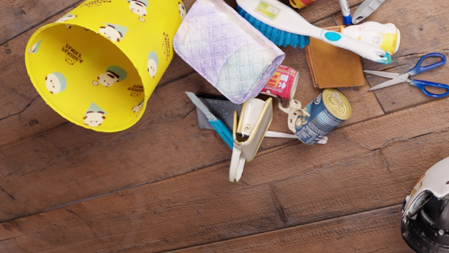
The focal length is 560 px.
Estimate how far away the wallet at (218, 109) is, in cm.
126.5
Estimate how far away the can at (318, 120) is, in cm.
115.8
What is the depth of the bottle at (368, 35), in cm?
102.0
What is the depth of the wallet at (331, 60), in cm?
109.3
